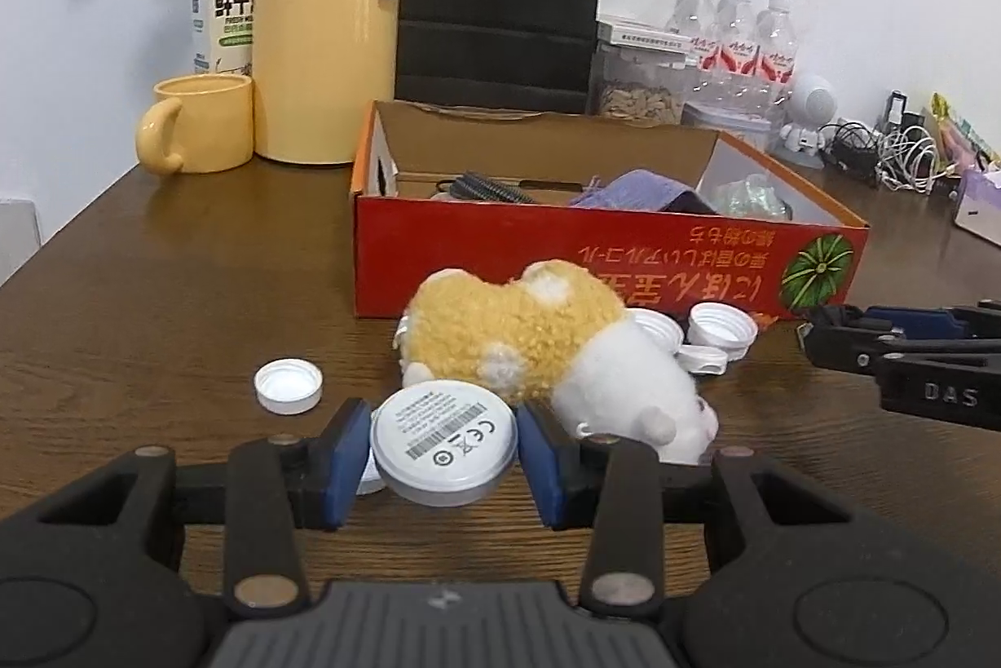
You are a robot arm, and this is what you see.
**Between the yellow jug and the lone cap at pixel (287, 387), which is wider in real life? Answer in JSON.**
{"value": "yellow jug"}

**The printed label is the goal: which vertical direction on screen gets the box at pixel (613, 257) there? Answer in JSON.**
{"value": "down"}

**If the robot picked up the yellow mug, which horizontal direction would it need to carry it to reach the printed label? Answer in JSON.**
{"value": "right"}

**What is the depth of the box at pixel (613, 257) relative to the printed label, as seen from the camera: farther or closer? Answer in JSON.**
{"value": "farther"}

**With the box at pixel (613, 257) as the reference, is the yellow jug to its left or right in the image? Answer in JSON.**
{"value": "left"}

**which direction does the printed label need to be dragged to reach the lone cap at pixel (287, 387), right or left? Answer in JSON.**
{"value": "left"}

